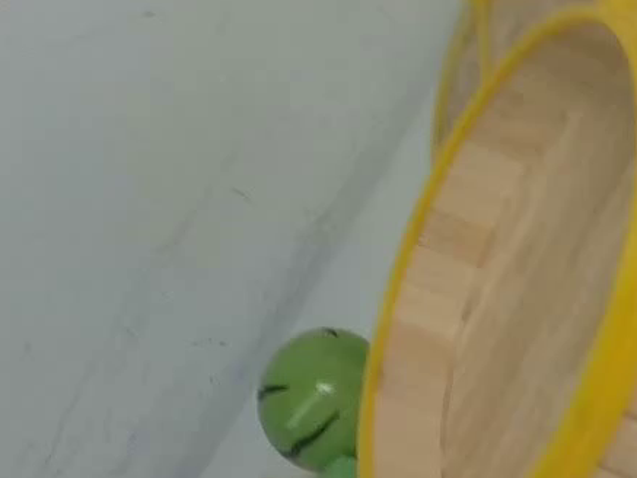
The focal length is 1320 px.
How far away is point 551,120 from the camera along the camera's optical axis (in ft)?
1.860

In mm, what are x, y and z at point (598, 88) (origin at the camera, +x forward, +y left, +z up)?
(541, -116, 63)

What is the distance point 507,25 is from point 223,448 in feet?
1.644

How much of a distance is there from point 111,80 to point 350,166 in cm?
16.9

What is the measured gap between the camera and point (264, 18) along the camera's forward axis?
835 millimetres

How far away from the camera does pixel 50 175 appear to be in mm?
882

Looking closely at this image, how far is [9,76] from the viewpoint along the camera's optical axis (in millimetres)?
840

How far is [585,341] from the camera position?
48.5 centimetres

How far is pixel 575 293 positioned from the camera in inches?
19.96

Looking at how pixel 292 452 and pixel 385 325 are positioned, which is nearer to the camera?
pixel 385 325

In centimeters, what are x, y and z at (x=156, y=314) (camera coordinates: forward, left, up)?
(96.5, 11.6, -5.4)

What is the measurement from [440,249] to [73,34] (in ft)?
1.096

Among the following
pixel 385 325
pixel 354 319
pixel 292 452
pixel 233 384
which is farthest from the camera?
pixel 233 384

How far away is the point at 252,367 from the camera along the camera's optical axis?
101.1cm

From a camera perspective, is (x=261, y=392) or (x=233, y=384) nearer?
(x=261, y=392)

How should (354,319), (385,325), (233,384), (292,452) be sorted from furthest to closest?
(233,384) → (354,319) → (292,452) → (385,325)

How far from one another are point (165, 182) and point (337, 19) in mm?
165

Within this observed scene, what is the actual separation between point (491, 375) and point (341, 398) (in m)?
0.151

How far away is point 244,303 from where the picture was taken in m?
0.970

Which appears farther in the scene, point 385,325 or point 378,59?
point 378,59

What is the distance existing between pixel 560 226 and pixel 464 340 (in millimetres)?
81

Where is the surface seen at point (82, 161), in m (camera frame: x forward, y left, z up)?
(0.880, 0.154, 0.051)

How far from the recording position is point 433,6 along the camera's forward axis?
83.4 cm
